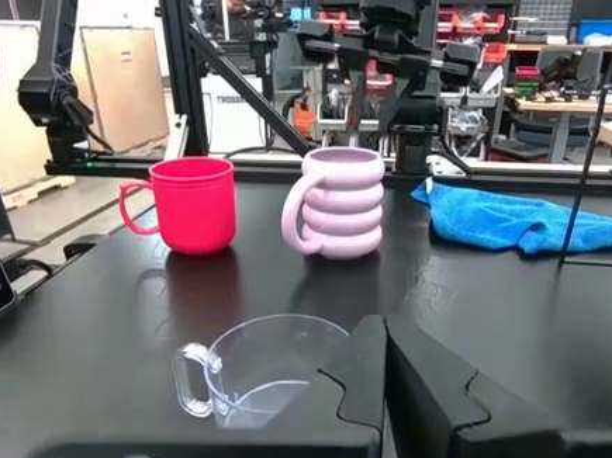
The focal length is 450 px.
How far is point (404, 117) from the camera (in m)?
0.679
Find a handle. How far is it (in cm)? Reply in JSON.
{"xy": [308, 246], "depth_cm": 45.7}
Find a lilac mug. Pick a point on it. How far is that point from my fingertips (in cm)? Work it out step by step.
Where the fingertips would meet: at (381, 330), depth ≈ 10.9 cm
Lilac mug: at (336, 191), depth ≈ 45.3 cm
Forward = object depth − fingertip depth = 45.3 − 10.9 = 34.4 cm
Right of the fingertips ≈ -1.1 cm
Down from the fingertips ≈ -8.0 cm
Straight-line distance = √(forward² + right² + down²) = √(34.4² + (-1.1)² + (-8.0)²) = 35.3 cm
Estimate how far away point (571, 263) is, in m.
0.485
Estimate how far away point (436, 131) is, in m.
0.691
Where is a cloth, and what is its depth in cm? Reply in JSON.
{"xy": [486, 219], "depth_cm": 54.7}
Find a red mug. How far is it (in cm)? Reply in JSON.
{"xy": [192, 180], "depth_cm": 45.1}
